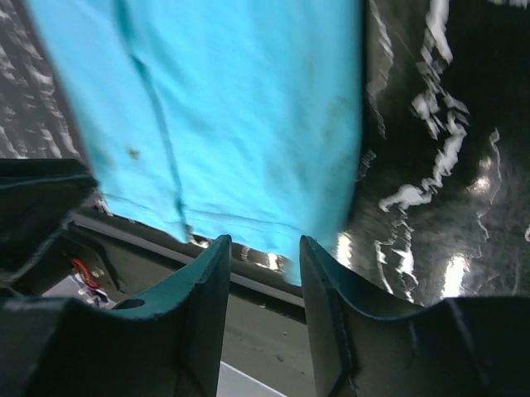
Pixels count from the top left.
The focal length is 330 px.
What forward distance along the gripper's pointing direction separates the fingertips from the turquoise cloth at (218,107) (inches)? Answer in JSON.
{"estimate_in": 2.7}

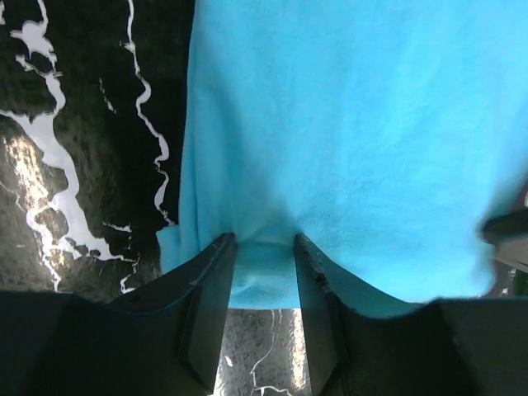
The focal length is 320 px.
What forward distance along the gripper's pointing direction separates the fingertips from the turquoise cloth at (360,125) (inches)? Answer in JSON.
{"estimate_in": 1.5}

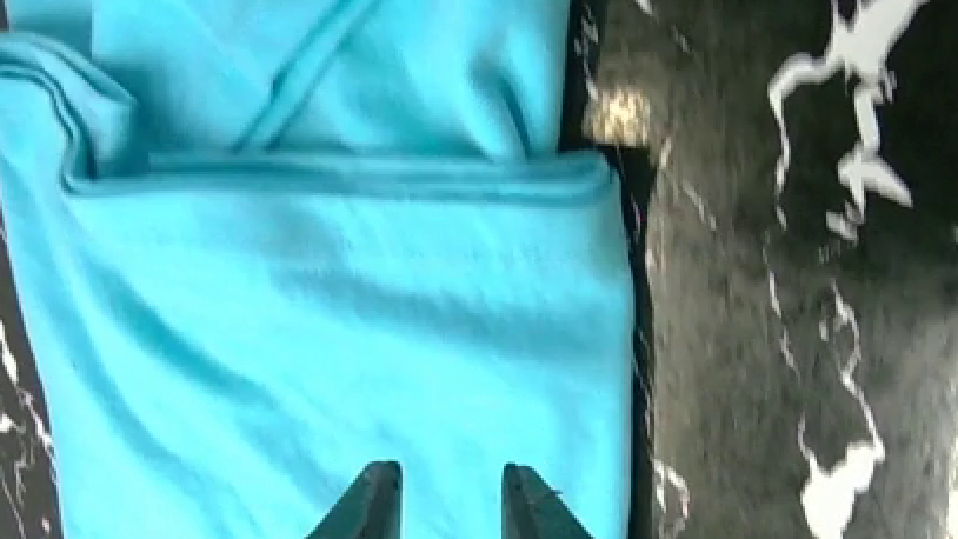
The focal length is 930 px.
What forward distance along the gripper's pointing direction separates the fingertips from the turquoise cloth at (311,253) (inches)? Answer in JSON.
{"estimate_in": 3.1}

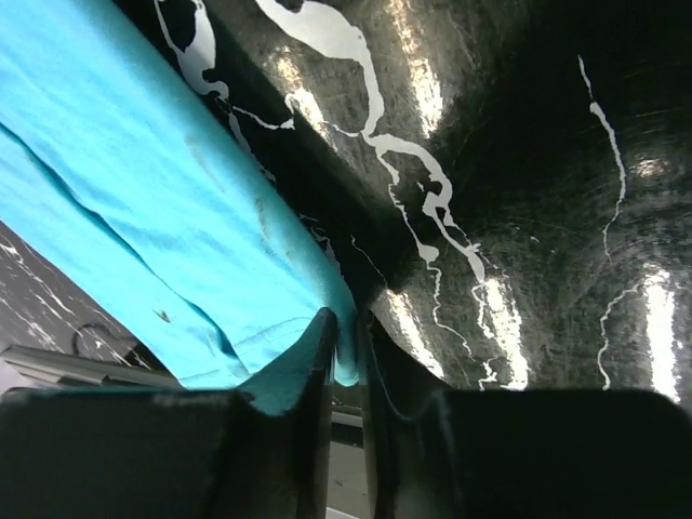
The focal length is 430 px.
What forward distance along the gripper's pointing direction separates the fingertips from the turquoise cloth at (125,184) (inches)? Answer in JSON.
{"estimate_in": 2.2}

